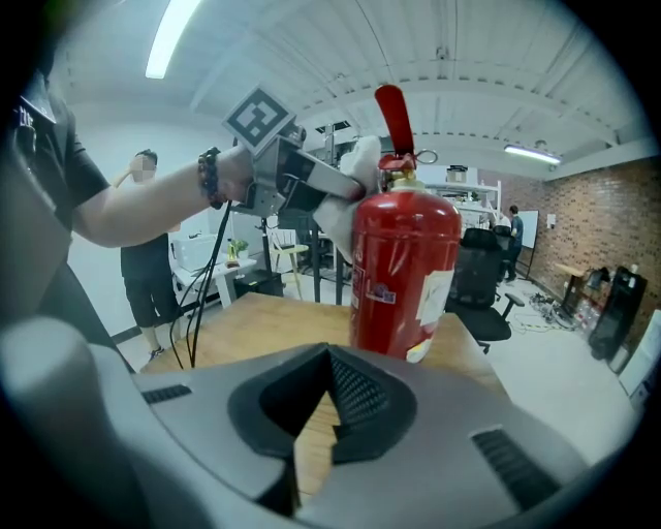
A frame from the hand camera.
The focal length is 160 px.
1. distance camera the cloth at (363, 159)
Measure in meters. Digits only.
0.168
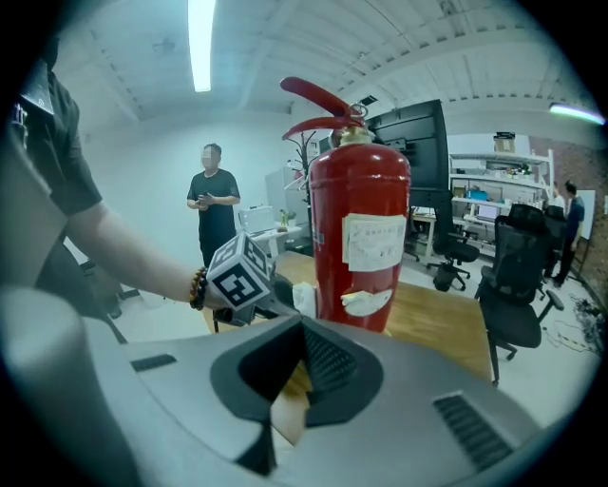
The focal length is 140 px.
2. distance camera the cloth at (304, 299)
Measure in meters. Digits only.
0.250
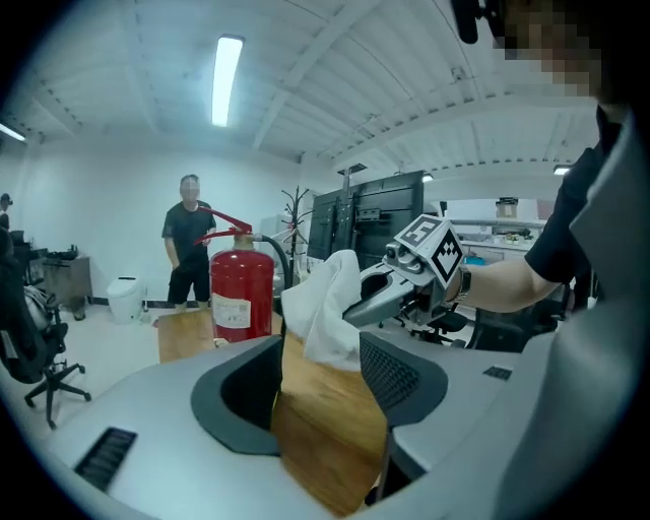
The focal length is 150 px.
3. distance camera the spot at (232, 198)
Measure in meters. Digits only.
2.158
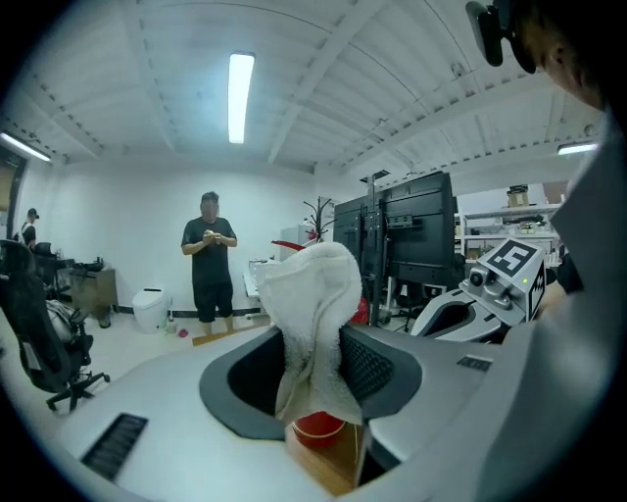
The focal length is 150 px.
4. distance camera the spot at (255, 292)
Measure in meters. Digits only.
1.342
